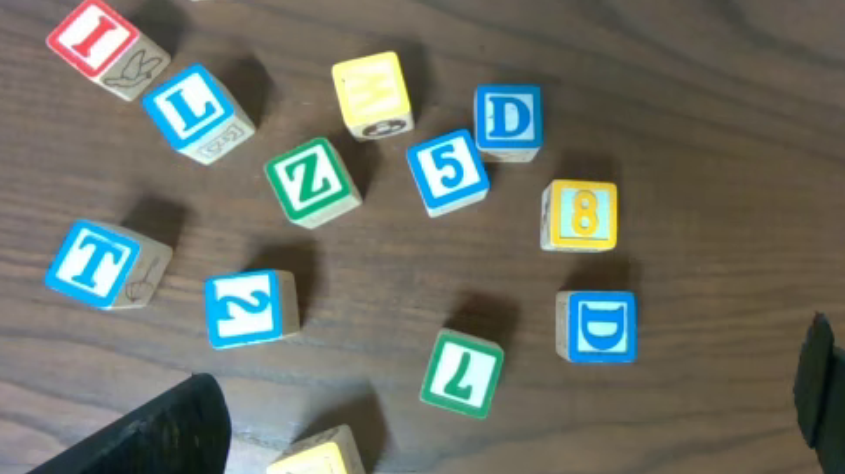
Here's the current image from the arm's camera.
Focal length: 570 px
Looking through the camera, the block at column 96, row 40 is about 0.249 m away.
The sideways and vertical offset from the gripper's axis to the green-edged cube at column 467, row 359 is 0.015 m left and 0.092 m down.
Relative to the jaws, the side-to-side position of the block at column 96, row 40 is 0.181 m left.
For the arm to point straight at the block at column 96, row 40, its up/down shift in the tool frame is 0.033 m up.
